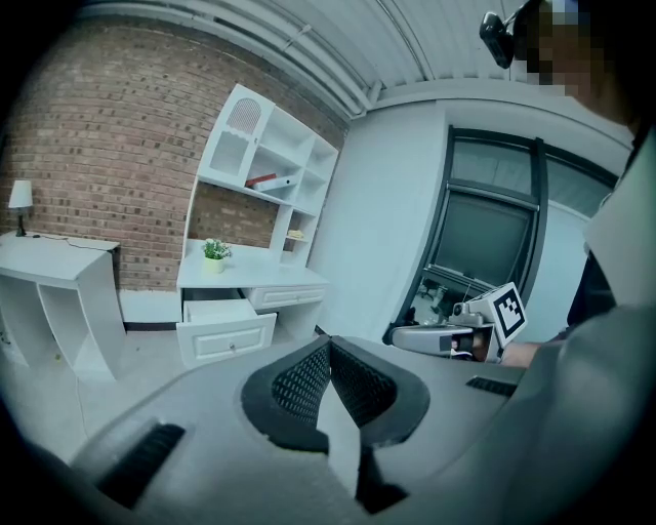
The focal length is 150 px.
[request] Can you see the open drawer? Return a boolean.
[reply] True
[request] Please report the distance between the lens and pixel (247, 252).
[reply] 4.0 feet.
